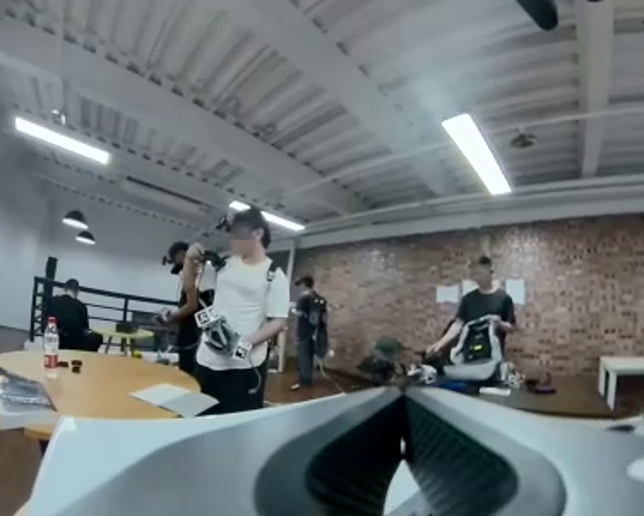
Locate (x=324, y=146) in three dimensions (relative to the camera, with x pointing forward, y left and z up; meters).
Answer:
(2.845, 0.008, 1.254)

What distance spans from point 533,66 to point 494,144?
1.000 m

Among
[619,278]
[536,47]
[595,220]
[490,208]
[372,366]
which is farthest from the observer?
[372,366]

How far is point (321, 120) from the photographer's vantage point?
2.423 meters

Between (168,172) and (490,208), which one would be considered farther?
(168,172)

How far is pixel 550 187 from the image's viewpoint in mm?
1883

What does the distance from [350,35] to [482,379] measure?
7.797 feet

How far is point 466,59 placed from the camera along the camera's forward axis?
4.473ft

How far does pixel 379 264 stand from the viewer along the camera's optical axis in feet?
12.542

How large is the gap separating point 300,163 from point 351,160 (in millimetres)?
656

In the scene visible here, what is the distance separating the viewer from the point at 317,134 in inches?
104.04

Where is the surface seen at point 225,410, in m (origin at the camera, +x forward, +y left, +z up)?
(1.193, 0.509, -0.736)

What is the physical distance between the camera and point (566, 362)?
1754mm

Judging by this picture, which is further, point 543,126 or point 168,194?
point 168,194

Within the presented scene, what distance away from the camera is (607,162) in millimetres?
1603

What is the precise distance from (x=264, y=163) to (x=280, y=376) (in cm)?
285.9

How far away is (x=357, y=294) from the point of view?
158.11 inches

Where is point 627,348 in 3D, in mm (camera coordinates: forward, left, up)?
(1310, -2892, -922)

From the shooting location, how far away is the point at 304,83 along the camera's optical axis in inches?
77.79

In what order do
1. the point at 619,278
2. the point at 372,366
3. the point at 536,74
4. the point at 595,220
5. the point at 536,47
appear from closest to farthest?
1. the point at 536,47
2. the point at 536,74
3. the point at 619,278
4. the point at 595,220
5. the point at 372,366

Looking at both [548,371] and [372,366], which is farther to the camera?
[372,366]

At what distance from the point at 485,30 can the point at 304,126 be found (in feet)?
6.047

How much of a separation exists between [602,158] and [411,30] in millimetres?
2416
